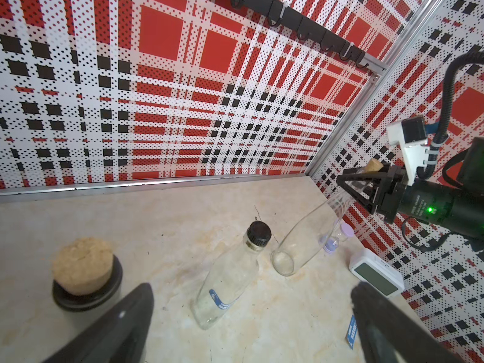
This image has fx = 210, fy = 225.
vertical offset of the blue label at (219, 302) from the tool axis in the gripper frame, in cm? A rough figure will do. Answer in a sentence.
It's 20 cm down.
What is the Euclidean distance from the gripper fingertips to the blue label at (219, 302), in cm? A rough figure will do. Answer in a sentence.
The gap is 25 cm.
